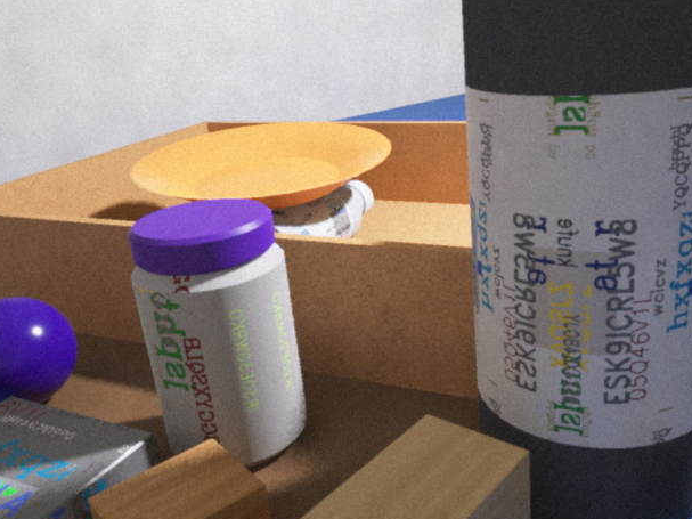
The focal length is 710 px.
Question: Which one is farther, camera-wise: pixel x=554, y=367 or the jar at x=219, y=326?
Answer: the jar at x=219, y=326

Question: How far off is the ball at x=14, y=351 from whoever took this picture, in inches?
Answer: 13.8 inches

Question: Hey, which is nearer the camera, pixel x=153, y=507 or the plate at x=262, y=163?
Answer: pixel x=153, y=507

